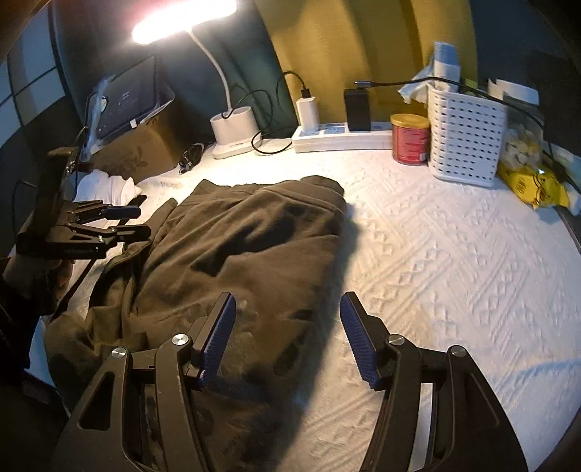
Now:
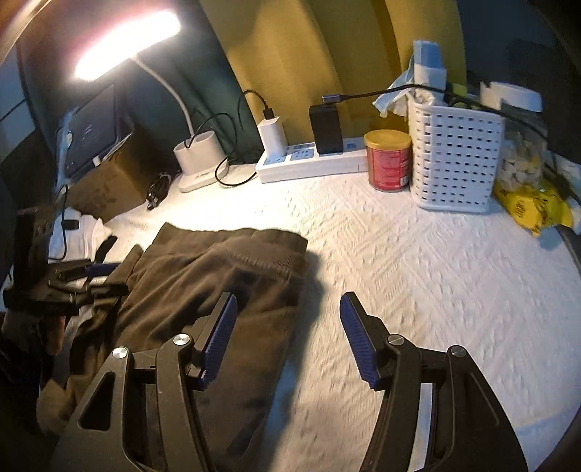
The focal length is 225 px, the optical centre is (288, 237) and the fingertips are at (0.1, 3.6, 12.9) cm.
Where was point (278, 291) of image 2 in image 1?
[324, 220]
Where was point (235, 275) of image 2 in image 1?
[286, 207]
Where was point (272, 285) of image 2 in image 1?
[320, 215]
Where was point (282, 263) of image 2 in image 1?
[328, 200]
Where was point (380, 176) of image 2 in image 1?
[403, 150]
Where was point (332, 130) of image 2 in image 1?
[362, 112]
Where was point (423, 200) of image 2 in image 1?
[439, 171]
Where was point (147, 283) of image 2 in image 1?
[188, 224]
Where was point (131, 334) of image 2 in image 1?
[166, 269]
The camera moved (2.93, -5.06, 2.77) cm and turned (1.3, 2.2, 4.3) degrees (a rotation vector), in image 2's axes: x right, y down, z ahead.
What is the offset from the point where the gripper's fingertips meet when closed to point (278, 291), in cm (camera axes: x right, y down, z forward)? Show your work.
Match in image 1: (324, 220)
Lens distortion: small
With the camera's turn undone = (324, 220) rotated by (-1.3, -2.2, -4.3) degrees = (314, 223)
Parallax in y = 223 - 291 = -68 px
Pixels from centre = 223 - 237 = -14 px
Depth = (focal length × move down - pixels from centre × move ahead) / parallax = (225 × (-5.06) - (-14) × 2.77) / (-68) = (-1138.5 - (-38.78)) / (-68) = -1099.72 / (-68) = 16.2 cm
Right of the camera = (x - centre x) × depth / focal length = (278 - 288) × 16.2 / 225 = -0.7 cm
Down from the camera = (y - centre y) × depth / focal length = (291 - 237) × 16.2 / 225 = 3.9 cm
Offset = (right, down, depth) - fingertips = (-0.7, 3.9, 16.2) - (0.1, 3.6, 12.9) = (-0.8, 0.3, 3.3) cm
Would the fingertips close on that exact spot? no
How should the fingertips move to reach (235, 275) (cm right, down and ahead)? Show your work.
Match in image 1: (286, 207)
Lens distortion: small
With the camera's turn undone = (286, 207) rotated by (-1.3, -2.2, -4.3) degrees = (275, 213)
Parallax in y = 213 - 275 = -62 px
Pixels from centre = 213 - 237 = -24 px
Depth = (focal length × move down - pixels from centre × move ahead) / parallax = (225 × (-5.06) - (-24) × 2.77) / (-62) = (-1138.5 - (-66.48)) / (-62) = -1072.02 / (-62) = 17.3 cm
Right of the camera = (x - centre x) × depth / focal length = (235 - 288) × 17.3 / 225 = -4.1 cm
Down from the camera = (y - centre y) × depth / focal length = (275 - 237) × 17.3 / 225 = 2.9 cm
Offset = (right, down, depth) - fingertips = (-4.1, 2.9, 17.3) - (0.1, 3.6, 12.9) = (-4.2, -0.7, 4.4) cm
Would the fingertips close on that exact spot? no
